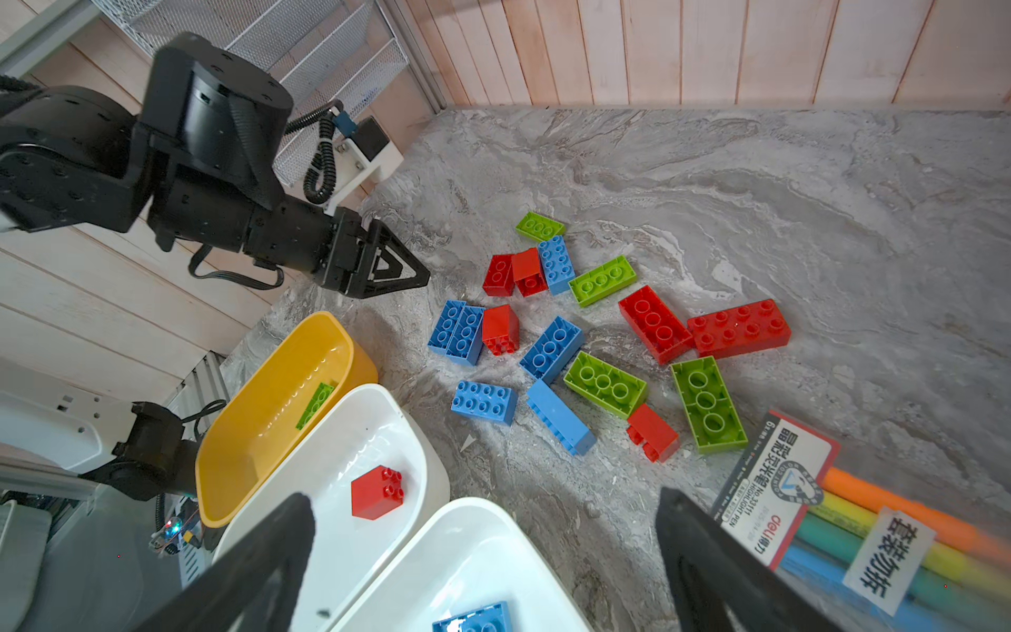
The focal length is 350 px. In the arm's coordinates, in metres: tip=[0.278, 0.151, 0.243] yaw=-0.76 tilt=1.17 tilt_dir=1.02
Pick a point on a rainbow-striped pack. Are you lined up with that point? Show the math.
Rainbow-striped pack: at (777, 487)
Spot straight below the gripper: (617, 564)
Gap right in the image: about 0.112 m
Gap up in the image: about 0.033 m
Image right, in the arm's axes = (cos(yaw), sin(yaw)) = (cos(-0.76), sin(-0.76)) = (0.725, -0.689)
Image up, in the arm's axes = (-sin(yaw), cos(yaw)) = (0.689, 0.725)
Move = gap right * image right + gap up * image up = 0.112 * (0.725, -0.689) + 0.033 * (0.689, 0.725) = (0.104, -0.053) m
Target = tip + move = (0.278, 0.151) + (0.104, -0.053) = (0.382, 0.098) m
Distance to move = sqrt(0.104^2 + (-0.053)^2) = 0.117 m
Lined up (within 0.02 m)? 0.117 >= 0.02, so no
